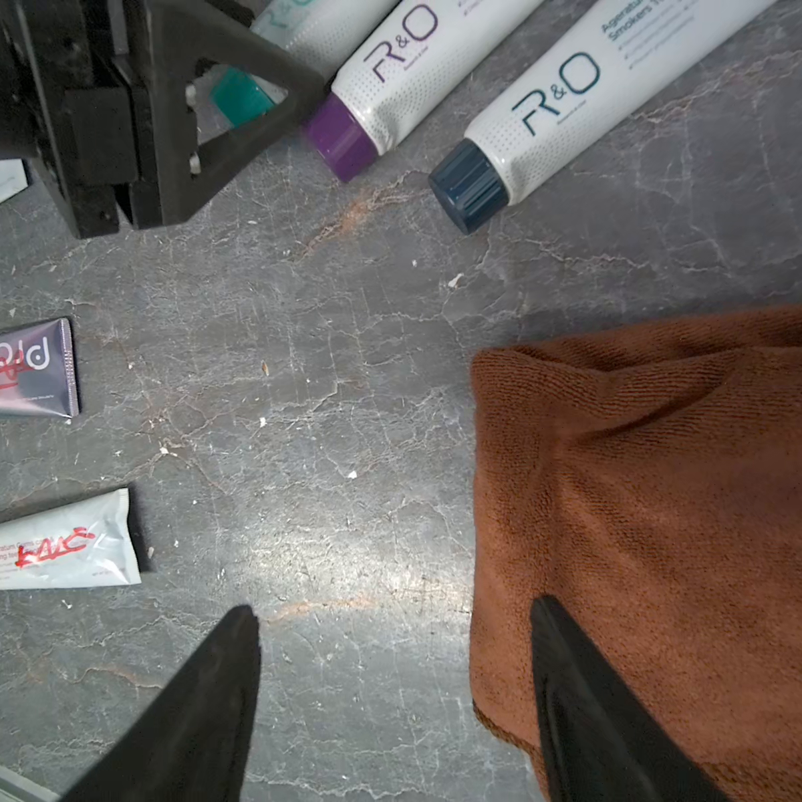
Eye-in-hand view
Would the white toothpaste tube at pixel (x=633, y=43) survive a crop that discards everything to the right of the gripper?
=> no
If the white toothpaste tube is the target, is a leftward correction in the camera view the wrong move?
=> yes
If you pull the brown cloth at pixel (x=736, y=477) toward the centre of the photo, on which side of it are you, left or right?
=> left
